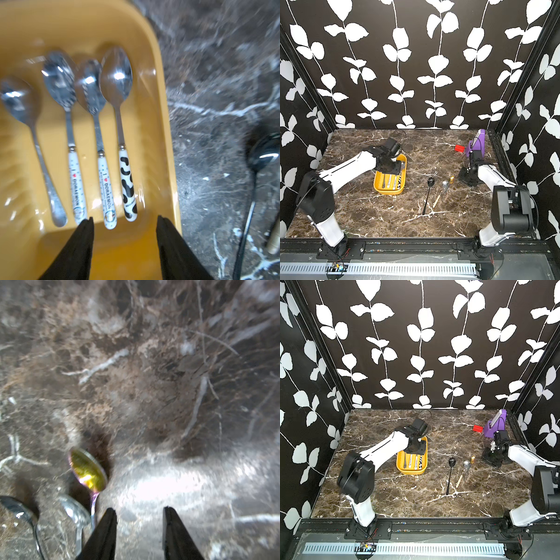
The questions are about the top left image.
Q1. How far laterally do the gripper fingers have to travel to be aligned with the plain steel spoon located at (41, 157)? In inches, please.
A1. Left by 3.6 inches

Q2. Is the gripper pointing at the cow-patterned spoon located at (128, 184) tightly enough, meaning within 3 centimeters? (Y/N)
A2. N

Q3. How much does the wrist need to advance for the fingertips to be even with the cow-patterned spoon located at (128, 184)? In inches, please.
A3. 3.1 inches

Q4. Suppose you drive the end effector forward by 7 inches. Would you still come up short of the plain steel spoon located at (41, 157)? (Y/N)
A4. N

